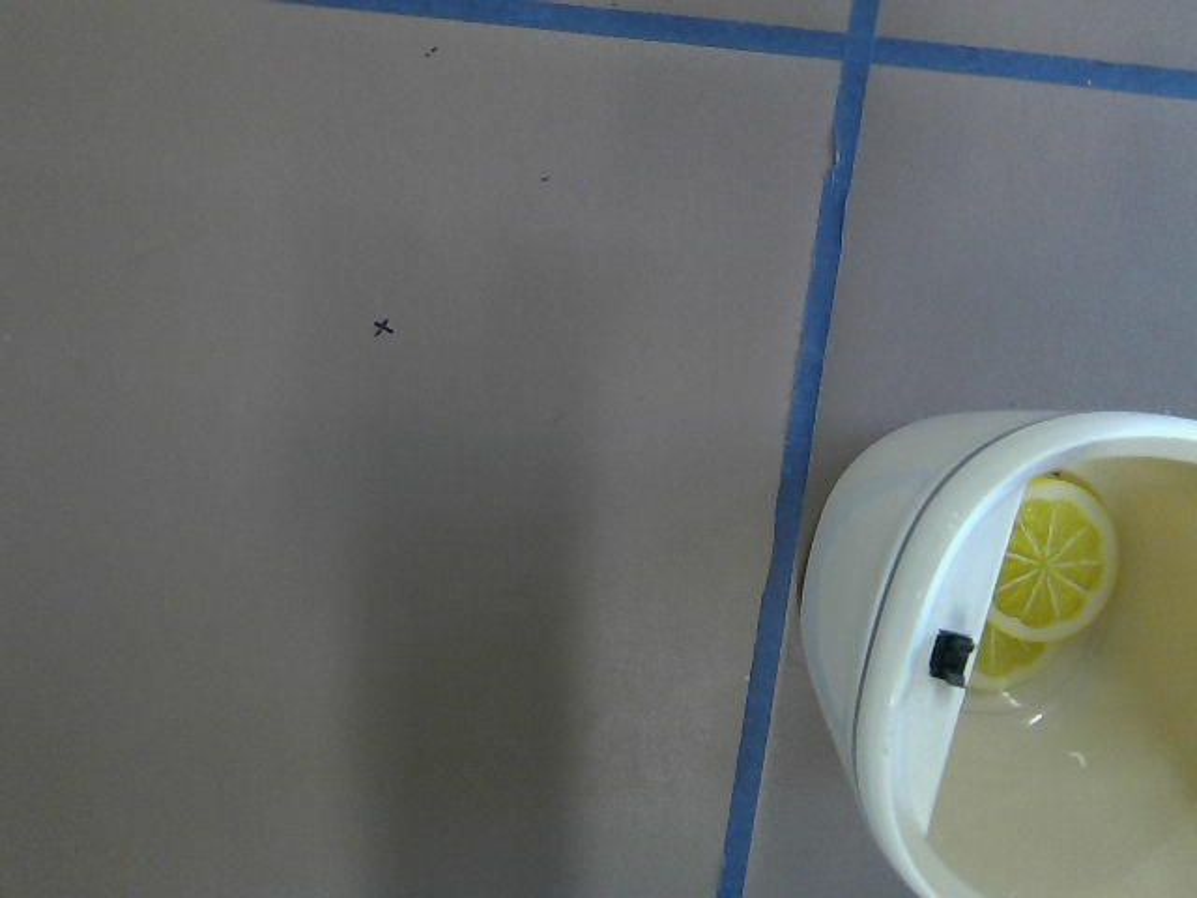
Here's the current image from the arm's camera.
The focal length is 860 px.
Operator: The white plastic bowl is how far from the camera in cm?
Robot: ~30 cm
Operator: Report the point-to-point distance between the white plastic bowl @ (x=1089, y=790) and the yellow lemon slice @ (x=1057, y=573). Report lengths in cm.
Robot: ~8 cm
